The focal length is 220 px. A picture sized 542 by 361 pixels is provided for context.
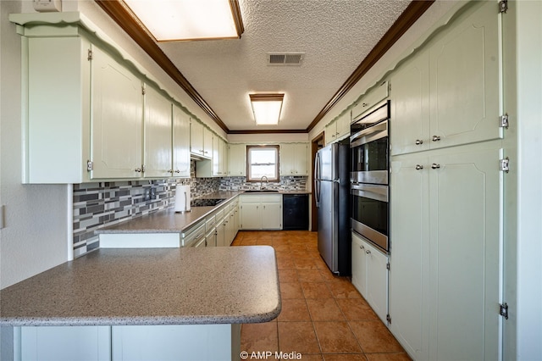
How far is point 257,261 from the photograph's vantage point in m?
1.26

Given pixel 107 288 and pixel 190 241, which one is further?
pixel 190 241

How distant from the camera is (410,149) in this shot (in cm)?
153

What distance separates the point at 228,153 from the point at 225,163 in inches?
16.4

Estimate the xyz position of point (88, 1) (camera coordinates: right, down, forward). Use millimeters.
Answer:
(-1101, -1080, 1319)

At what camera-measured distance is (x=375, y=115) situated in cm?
198

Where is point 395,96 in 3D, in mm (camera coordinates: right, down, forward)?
(969, -654, 1697)

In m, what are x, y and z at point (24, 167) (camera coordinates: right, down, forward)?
(-1.25, -0.07, 1.10)

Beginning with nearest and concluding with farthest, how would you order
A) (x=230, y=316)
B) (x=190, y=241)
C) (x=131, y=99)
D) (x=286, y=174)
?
1. (x=230, y=316)
2. (x=131, y=99)
3. (x=190, y=241)
4. (x=286, y=174)

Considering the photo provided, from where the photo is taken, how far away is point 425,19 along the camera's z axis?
1.47 metres

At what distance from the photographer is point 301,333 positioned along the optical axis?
189cm

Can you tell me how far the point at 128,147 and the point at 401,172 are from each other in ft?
6.45

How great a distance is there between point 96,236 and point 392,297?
2.30 meters

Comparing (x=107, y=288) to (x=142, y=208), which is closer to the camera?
(x=107, y=288)

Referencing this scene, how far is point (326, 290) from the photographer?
2.57m

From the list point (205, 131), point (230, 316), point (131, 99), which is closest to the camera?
point (230, 316)

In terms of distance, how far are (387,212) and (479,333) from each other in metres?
0.90

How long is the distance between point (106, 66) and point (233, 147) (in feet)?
13.7

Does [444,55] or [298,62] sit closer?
[444,55]

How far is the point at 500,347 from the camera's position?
0.96 meters

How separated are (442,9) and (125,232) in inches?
98.8

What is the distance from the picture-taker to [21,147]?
43.4 inches

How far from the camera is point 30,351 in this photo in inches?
36.2
